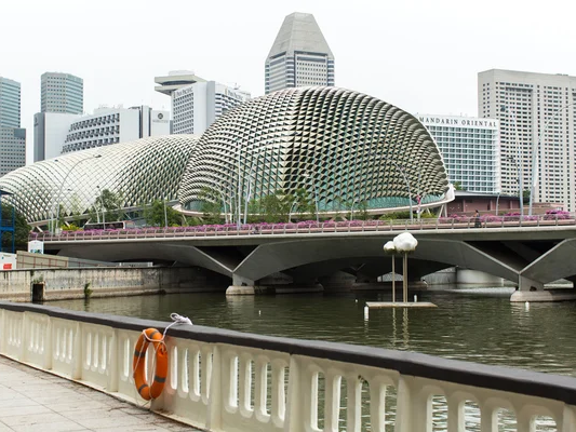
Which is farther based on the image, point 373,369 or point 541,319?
point 541,319

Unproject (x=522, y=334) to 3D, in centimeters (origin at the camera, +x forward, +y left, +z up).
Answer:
(3574, -1006, -508)

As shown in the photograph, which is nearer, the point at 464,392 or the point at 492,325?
the point at 464,392

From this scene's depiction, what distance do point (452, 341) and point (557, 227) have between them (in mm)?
23996

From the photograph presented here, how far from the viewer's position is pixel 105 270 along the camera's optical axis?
7337 cm

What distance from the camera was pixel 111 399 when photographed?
1083cm

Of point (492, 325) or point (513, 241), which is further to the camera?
point (513, 241)

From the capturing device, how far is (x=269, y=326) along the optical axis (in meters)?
40.4

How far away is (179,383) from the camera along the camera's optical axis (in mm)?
9663

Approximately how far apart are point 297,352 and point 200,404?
6.72ft

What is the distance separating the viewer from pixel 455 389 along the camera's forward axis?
594 cm

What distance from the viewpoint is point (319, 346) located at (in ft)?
24.1

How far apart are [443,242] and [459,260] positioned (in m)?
3.86

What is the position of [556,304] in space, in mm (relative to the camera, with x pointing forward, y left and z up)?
(57269, -18437, -6060)

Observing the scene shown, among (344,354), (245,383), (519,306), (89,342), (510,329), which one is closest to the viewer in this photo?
(344,354)

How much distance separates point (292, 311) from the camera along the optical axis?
5175cm

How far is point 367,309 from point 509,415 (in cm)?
3247

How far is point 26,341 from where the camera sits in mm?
15178

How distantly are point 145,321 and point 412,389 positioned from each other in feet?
16.4

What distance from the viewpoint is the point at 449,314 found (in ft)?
155

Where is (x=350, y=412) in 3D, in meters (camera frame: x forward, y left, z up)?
(7.02, -0.53, -1.65)

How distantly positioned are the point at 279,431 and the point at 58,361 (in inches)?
268

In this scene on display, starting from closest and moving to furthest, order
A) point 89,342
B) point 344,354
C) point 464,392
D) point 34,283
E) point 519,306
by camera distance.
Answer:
point 464,392
point 344,354
point 89,342
point 519,306
point 34,283
